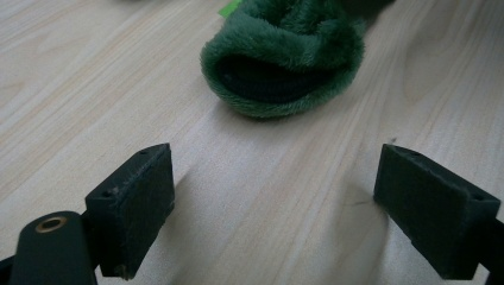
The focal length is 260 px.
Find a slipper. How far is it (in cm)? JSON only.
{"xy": [282, 61], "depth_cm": 10.2}
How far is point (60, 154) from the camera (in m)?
0.11
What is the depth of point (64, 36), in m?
0.15
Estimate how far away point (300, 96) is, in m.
0.11
